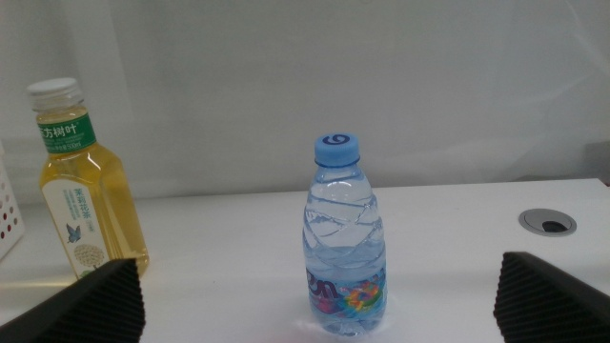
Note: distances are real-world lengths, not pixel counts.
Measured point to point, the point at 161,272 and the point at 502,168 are 46.3 centimetres apart.
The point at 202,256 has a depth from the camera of 47.8 centimetres.
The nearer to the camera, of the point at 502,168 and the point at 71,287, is the point at 71,287.
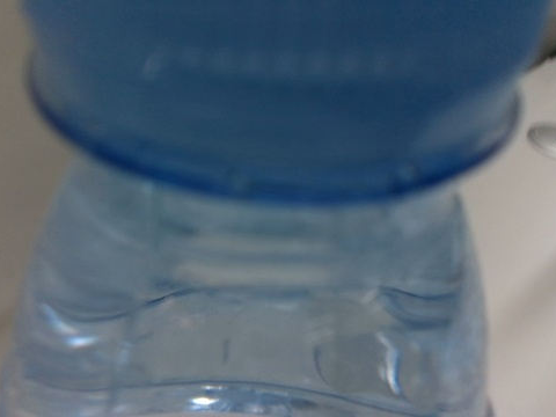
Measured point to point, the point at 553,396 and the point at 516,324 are 4.6 centimetres apart.
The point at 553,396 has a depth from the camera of 29.1 centimetres.
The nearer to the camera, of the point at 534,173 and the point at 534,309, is the point at 534,309.
